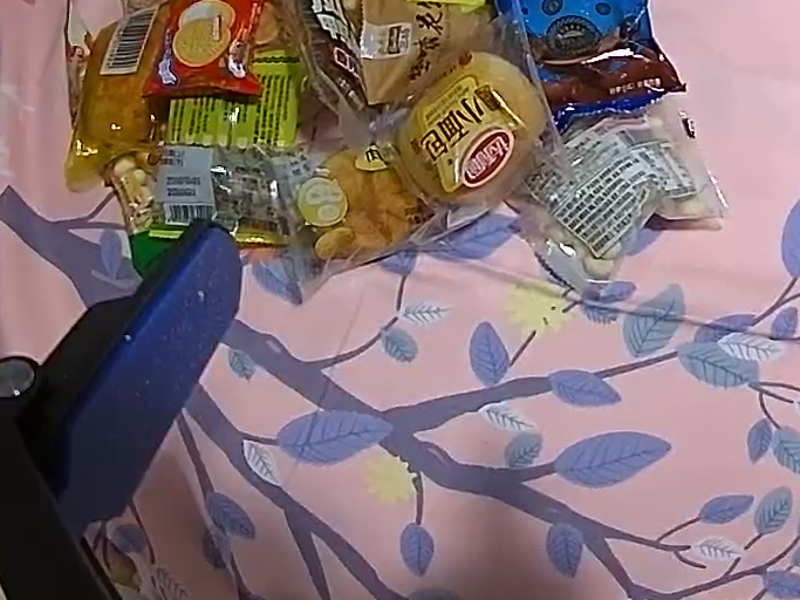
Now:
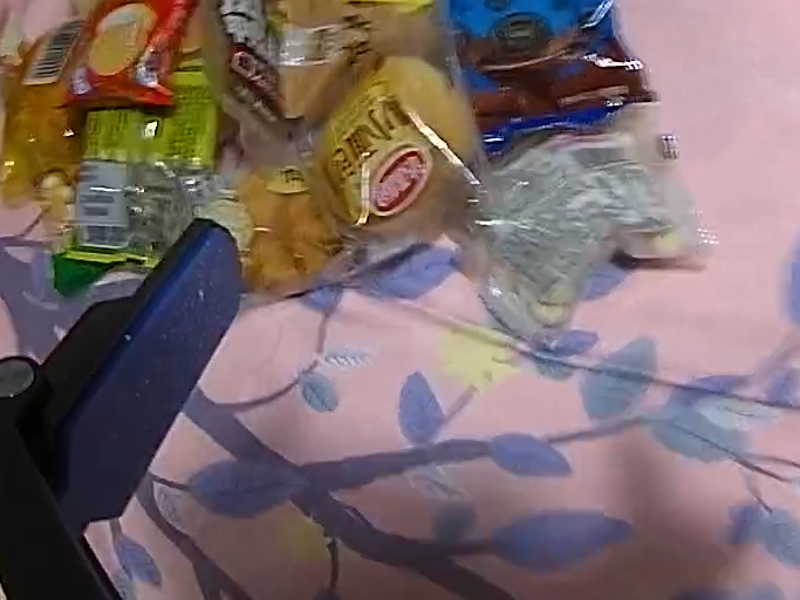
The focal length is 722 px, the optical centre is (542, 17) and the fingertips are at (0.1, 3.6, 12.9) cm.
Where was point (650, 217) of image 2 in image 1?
[683, 185]
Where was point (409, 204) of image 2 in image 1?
[493, 176]
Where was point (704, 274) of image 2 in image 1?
[720, 233]
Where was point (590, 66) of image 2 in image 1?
[633, 61]
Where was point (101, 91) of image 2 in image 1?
[189, 81]
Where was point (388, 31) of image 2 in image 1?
[455, 29]
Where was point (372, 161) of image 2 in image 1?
[464, 141]
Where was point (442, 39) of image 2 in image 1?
[513, 38]
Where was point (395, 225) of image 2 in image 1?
[476, 195]
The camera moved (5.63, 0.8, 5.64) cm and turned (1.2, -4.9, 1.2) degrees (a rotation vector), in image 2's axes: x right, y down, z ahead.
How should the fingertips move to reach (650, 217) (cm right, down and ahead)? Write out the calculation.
Same point in image 1: (683, 185)
Lens distortion: small
Corrected for the turn = (683, 185) rotated by (-1.2, 4.9, -1.2) degrees = (753, 201)
Disparity in x = 753 − 650 = 103 px
Pixels from centre = 753 − 542 = 211 px
Depth = (focal length × move right − pixels from centre × move ahead) ÷ disparity = (722 × 5.63 − 211 × 5.64) ÷ 103 = (4064.86 − 1190.04) ÷ 103 = 2874.82 ÷ 103 = 27.9 cm
Right of the camera ≈ 4.3 cm
Down from the camera ≈ 8.0 cm
Offset = (right, down, depth) − fingertips = (4.3, 8.0, 27.9) − (0.1, 3.6, 12.9) = (4.2, 4.4, 15.0) cm
Between the fingers? no
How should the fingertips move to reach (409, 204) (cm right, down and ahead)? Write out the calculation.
Same point in image 1: (493, 176)
Lens distortion: small
Corrected for the turn = (493, 176) rotated by (-1.2, 4.9, -1.2) degrees = (558, 192)
Disparity in x = 558 − 409 = 149 px
Pixels from centre = 558 − 542 = 16 px
Depth = (focal length × move right − pixels from centre × move ahead) ÷ disparity = (722 × 5.63 − 16 × 5.64) ÷ 149 = (4064.86 − 90.24) ÷ 149 = 3974.62 ÷ 149 = 26.7 cm
Right of the camera ≈ -5.1 cm
Down from the camera ≈ 7.2 cm
Offset = (right, down, depth) − fingertips = (-5.1, 7.2, 26.7) − (0.1, 3.6, 12.9) = (-5.2, 3.6, 13.8) cm
Between the fingers? no
